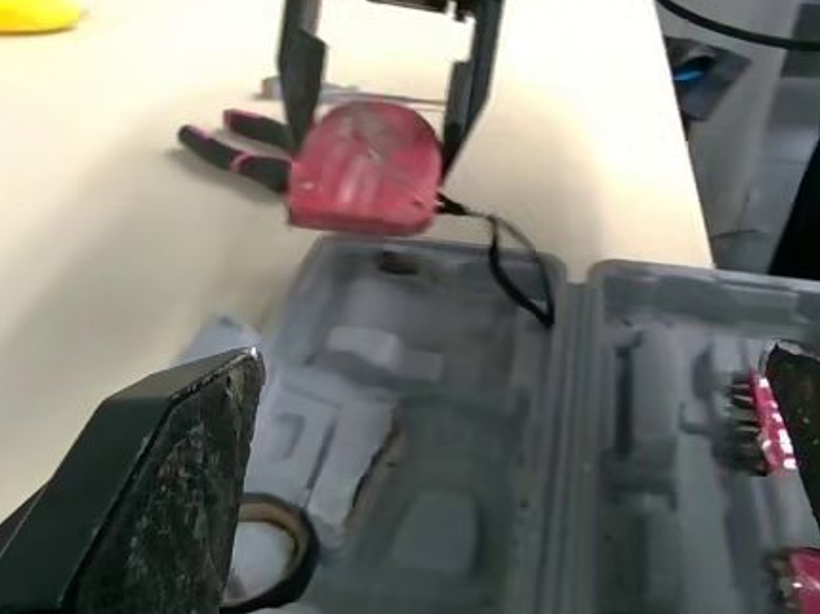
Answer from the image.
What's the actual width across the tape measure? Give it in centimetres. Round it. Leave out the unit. 6
